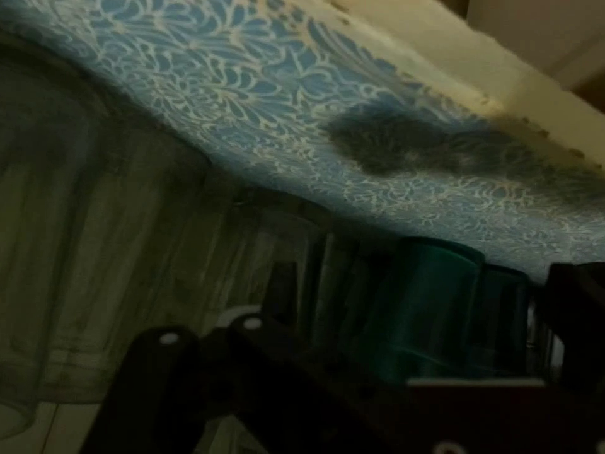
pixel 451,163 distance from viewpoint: 19 cm
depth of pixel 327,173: 24 cm
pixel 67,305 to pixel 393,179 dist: 17 cm
